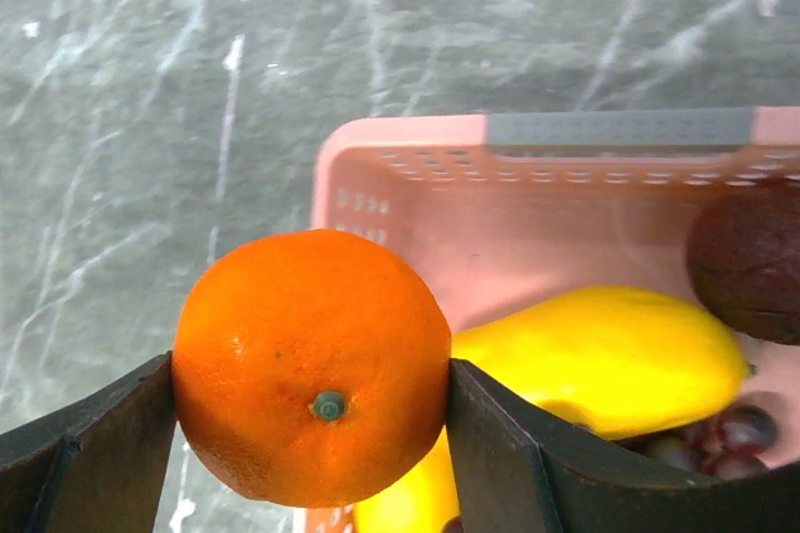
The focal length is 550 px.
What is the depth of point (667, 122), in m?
0.171
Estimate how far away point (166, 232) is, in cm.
35.5
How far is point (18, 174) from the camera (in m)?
0.406
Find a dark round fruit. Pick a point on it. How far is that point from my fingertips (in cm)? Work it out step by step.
Where the fingertips would meet: at (315, 368), depth ≈ 14.9 cm
Dark round fruit: at (781, 265), depth ≈ 18.4 cm
Forward = object depth − fingertip depth = 18.4 − 14.9 = 3.5 cm
Right of the fingertips ≈ 15.7 cm
Down from the fingertips ≈ -3.0 cm
Total distance = √(forward² + right² + down²) = √(3.5² + 15.7² + (-3.0)²) = 16.4 cm
